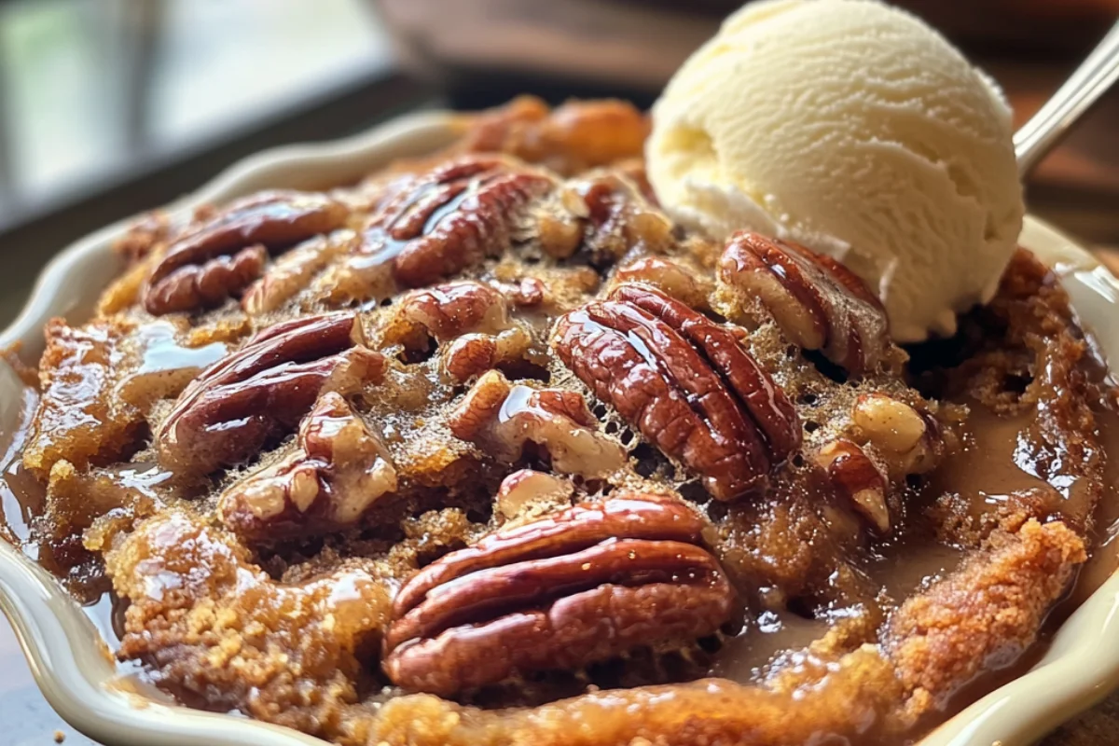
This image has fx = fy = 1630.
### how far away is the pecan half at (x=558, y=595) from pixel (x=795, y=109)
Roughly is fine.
I get 76 mm.

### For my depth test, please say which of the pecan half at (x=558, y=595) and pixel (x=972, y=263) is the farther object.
Pixel (x=972, y=263) is farther.

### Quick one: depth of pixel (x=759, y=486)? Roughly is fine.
Looks like 173 mm.

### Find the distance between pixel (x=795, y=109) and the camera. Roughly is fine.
Pixel (x=795, y=109) sits about 203 mm away.

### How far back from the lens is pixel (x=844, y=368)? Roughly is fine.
The depth is 191 mm.

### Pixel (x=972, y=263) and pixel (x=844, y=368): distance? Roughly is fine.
That's roughly 28 mm.

